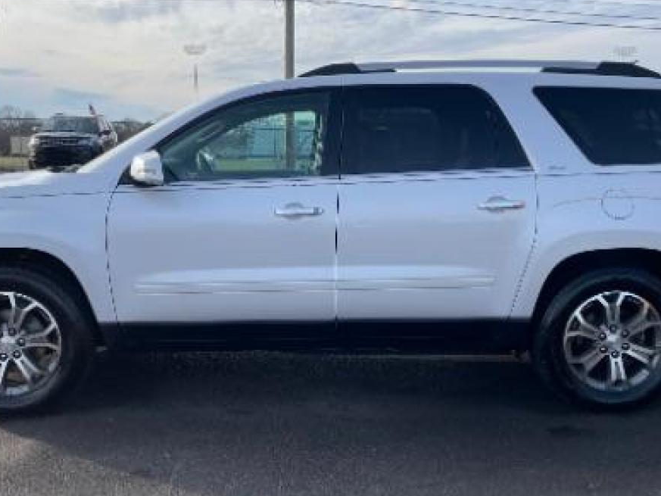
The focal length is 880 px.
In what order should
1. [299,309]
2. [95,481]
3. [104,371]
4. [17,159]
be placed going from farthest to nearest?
[17,159], [104,371], [299,309], [95,481]

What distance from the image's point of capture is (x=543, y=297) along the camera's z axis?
513 cm

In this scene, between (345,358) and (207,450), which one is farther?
(345,358)

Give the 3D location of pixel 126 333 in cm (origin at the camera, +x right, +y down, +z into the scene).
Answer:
(-117, 49, 502)

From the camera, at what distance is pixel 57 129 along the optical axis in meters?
27.9

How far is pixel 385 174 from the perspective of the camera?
16.3ft

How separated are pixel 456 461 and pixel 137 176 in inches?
89.1

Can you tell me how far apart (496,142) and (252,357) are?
2.43m

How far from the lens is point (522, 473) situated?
14.0ft

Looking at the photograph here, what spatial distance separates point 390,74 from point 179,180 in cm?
138

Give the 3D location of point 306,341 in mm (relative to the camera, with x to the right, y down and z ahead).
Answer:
(-140, 543, 5072)

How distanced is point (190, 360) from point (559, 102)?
3.07 meters

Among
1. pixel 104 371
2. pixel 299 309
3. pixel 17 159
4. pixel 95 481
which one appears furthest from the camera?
pixel 17 159

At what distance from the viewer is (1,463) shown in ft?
14.3

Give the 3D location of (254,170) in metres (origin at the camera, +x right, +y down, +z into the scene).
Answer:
(-0.43, -0.44, 5.00)

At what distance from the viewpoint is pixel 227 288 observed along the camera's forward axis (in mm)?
4925

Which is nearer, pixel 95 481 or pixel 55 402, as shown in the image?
pixel 95 481

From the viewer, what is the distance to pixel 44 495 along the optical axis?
3981 millimetres

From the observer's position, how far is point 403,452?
14.8 ft

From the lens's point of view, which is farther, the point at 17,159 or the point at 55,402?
the point at 17,159

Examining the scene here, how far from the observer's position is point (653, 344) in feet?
16.9

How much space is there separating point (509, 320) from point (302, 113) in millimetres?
1691

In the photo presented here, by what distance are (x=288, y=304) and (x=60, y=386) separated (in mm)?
1390
